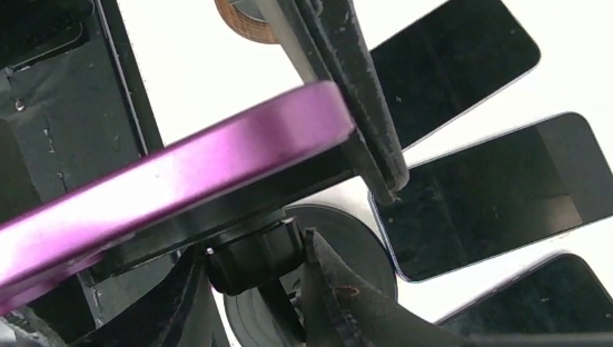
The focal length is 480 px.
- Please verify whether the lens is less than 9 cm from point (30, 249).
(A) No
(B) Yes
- B
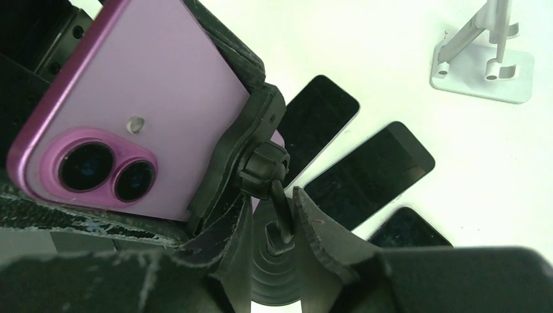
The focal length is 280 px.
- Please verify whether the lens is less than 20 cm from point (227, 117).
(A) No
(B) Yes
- B
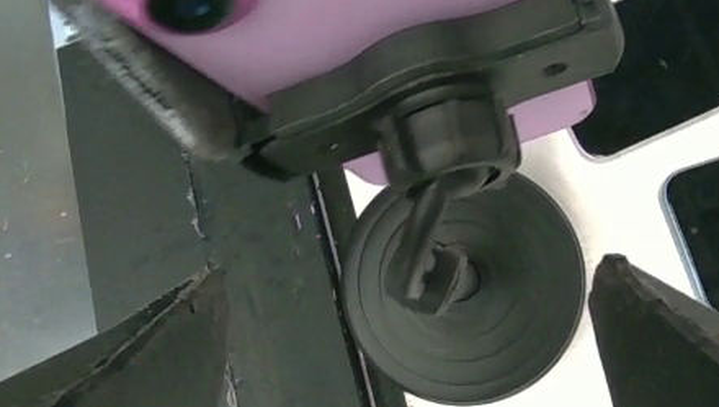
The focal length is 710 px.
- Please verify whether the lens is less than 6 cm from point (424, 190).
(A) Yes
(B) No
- B
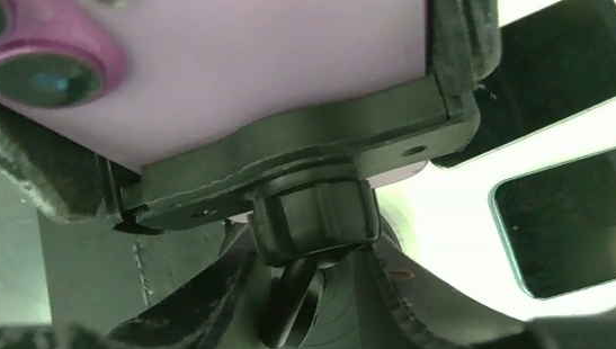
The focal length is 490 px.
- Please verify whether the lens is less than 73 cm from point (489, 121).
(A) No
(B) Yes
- B
